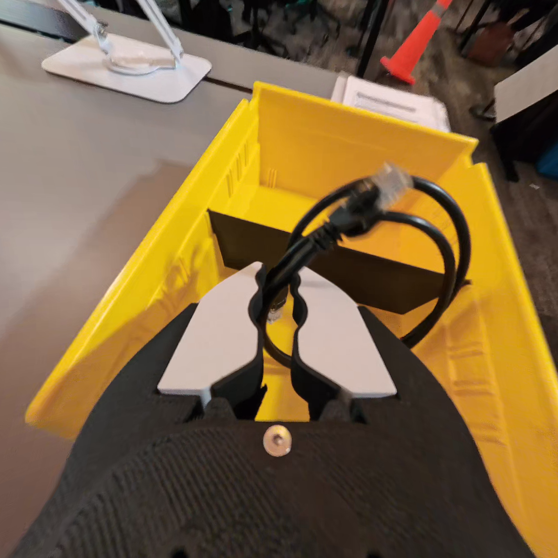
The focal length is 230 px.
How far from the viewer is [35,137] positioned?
291 millimetres

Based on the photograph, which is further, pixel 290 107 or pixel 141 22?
pixel 141 22

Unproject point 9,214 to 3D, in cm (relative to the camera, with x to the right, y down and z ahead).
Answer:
(-27.0, -6.5, 23.5)

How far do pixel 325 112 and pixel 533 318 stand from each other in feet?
0.728

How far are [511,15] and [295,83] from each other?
438.6 cm

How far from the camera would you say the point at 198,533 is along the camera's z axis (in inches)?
1.52

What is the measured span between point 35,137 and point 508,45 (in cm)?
436.1

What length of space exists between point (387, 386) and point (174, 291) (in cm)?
13.2

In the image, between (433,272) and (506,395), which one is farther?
(433,272)

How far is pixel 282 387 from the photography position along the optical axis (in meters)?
0.188

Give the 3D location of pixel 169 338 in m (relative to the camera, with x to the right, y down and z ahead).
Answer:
(-0.037, 0.020, 0.079)

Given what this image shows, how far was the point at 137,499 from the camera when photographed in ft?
0.138

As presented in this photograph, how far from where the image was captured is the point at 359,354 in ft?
0.248

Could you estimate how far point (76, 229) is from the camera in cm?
23.7

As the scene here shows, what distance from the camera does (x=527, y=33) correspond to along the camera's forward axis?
10.771 feet

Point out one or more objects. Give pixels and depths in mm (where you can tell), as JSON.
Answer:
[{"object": "yellow bin", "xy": [196, 241], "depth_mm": 166}, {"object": "orange cone", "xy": [416, 42], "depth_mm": 2038}, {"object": "coiled black ethernet cord", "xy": [449, 271]}, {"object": "black divider", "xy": [347, 271], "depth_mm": 192}]

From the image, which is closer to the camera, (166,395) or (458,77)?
(166,395)

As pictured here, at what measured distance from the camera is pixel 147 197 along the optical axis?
26.8cm
